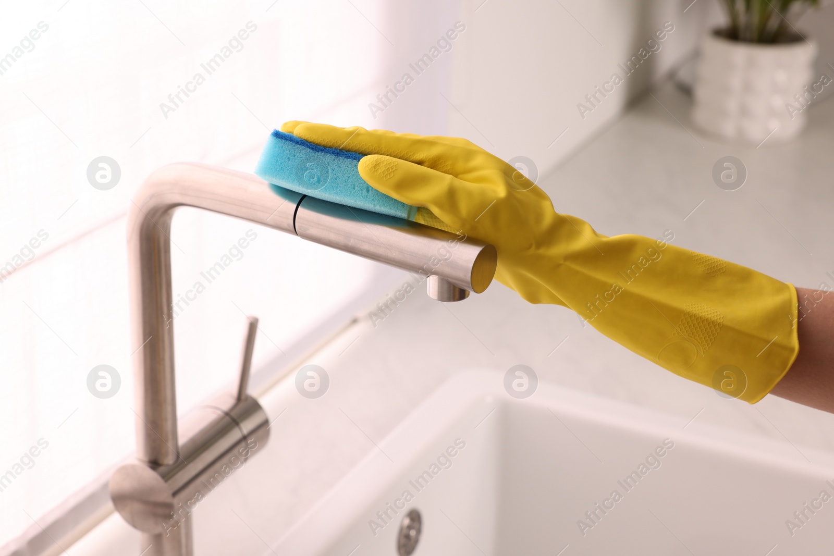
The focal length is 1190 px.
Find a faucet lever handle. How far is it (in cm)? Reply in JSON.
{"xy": [247, 356], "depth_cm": 66.8}
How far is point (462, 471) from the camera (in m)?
0.924
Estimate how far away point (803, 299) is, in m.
0.692
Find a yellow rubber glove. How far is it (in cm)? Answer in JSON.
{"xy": [590, 263], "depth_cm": 64.4}
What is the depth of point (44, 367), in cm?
80.0
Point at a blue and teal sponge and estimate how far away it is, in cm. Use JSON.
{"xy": [323, 174], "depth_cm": 57.4}
